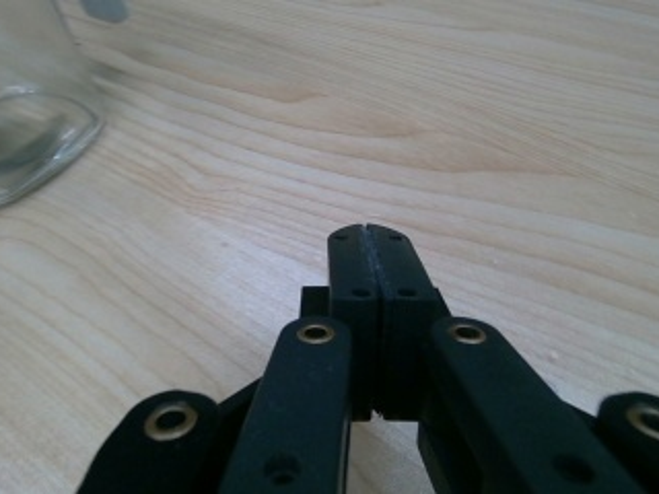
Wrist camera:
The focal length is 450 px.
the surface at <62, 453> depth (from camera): 5 inches
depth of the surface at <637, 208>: 7 inches
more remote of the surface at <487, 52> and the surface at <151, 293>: the surface at <487, 52>
